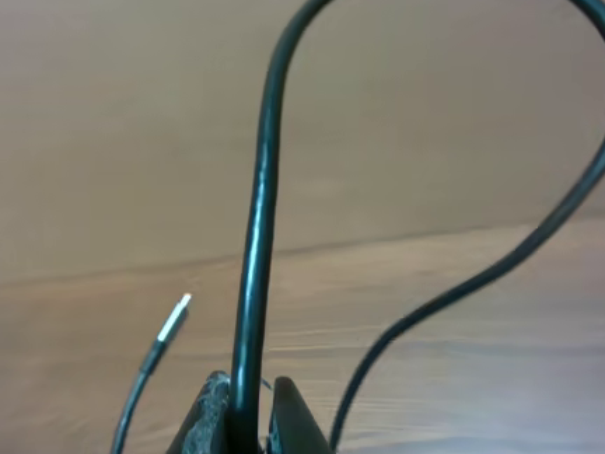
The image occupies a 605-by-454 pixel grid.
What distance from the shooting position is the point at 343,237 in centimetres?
63.6

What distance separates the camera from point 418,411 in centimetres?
45.6

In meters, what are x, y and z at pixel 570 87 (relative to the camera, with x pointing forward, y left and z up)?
(0.445, -0.250, 0.130)

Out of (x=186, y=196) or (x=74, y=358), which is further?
(x=74, y=358)

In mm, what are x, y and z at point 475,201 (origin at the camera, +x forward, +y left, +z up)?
(558, -204, 31)

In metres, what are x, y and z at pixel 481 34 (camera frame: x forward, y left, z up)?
(0.421, -0.159, 0.173)

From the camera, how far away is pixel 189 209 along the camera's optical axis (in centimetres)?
64.6

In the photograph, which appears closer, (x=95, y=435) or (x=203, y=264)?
(x=95, y=435)

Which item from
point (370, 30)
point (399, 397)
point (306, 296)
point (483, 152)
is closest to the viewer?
point (370, 30)

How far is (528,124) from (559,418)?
0.916ft

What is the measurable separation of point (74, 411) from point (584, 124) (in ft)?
2.31

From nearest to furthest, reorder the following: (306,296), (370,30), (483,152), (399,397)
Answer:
(370,30) < (399,397) < (483,152) < (306,296)

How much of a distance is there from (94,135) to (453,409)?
0.53 m

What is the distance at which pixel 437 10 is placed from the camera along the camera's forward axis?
41.1 cm

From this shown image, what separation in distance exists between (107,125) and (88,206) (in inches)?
6.82

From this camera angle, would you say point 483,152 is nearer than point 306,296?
Yes

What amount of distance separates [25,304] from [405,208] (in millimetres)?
716

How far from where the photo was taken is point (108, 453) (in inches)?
21.23

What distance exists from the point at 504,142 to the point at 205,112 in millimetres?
329

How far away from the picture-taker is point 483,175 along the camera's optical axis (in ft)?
1.74

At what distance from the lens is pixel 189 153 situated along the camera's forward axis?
22.45 inches

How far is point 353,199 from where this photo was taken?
58.5 centimetres

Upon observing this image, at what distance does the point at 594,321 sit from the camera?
461mm
